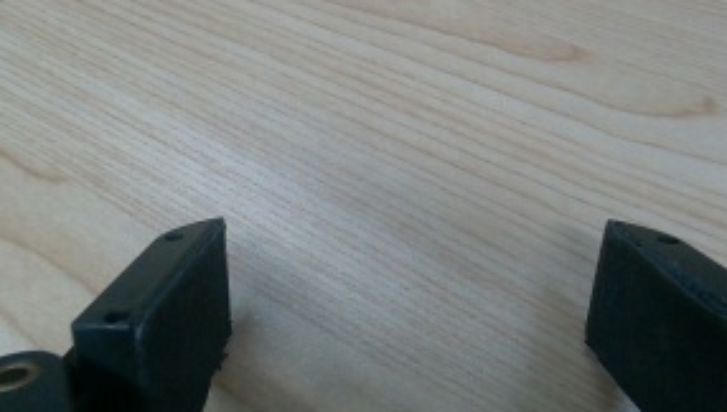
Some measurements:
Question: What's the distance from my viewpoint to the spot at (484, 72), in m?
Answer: 0.140 metres.

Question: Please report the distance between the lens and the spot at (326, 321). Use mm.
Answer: 105 millimetres.

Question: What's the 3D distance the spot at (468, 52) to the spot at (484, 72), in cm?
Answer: 0.8 centimetres.

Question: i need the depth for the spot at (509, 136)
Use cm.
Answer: 12.9 centimetres.

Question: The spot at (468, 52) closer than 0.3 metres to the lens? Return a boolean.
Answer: True

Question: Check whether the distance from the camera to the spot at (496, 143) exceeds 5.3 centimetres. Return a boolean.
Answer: True

